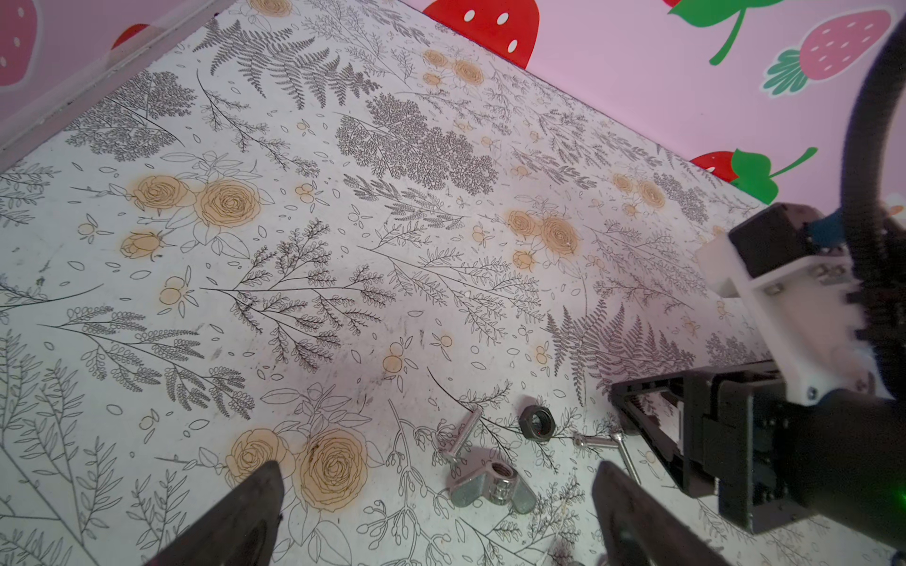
[request] How far does the camera sit from the silver screw seen at (451, 454) in m?
[reply] 0.195
[request] Grasp planning: width of the black nut seen at (536, 419) in m?
[reply] 0.026
